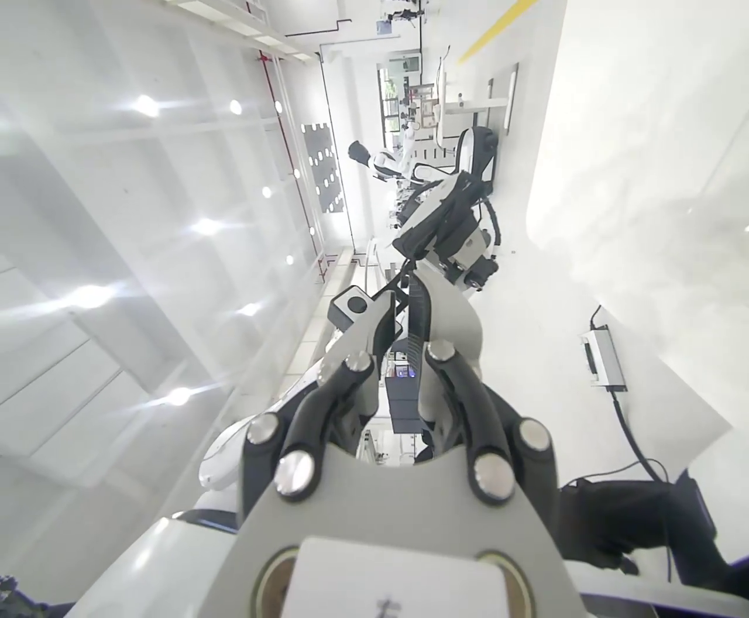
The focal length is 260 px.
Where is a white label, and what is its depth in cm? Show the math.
Location: (339, 578)
Endpoints: (292, 577), (503, 577)
Size in pixels = 503 - 292 = 211 px
Physical size ≈ 3.6 cm
Distance from the camera = focal length · physical size / size in pixels = 260 · 3.6 / 211 = 4.4 cm
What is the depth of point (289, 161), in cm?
594.7
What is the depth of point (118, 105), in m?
3.298
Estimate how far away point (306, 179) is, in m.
6.263
